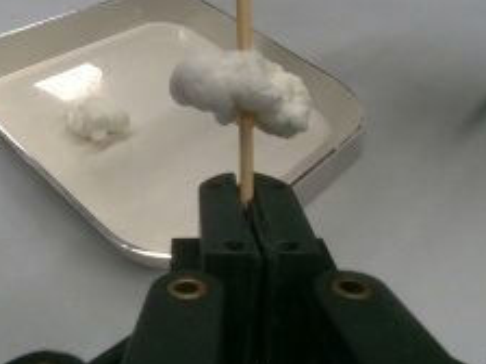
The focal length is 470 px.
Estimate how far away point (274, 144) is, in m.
0.227
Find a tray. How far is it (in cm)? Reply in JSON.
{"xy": [126, 180], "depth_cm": 19.7}
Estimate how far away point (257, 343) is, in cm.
8.2
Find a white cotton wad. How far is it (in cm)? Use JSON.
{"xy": [96, 115], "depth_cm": 19.9}
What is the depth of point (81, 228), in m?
0.180
